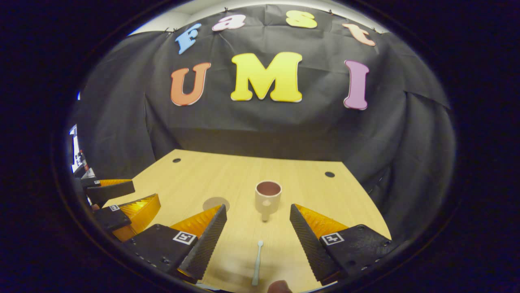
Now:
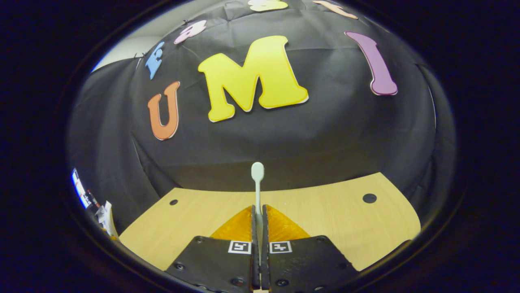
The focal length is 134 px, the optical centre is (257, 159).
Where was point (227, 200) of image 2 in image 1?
[227, 158]
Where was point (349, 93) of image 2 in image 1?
[329, 102]
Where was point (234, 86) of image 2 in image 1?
[256, 80]
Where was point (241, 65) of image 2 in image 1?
[265, 67]
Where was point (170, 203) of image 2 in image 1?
[173, 161]
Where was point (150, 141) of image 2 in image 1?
[165, 105]
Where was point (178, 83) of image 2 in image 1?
[209, 64]
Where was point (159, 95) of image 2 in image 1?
[186, 69]
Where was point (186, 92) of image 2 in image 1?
[215, 74]
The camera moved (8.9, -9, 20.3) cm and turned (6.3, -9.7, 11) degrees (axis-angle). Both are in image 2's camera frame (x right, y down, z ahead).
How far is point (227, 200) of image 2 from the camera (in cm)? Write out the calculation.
Match in image 1: (227, 158)
Lens distortion: too large to triangulate
Estimated depth ~ 49.6 cm
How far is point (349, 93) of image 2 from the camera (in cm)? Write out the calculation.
Match in image 1: (329, 102)
Lens distortion: too large to triangulate
Estimated depth ~ 28.1 cm
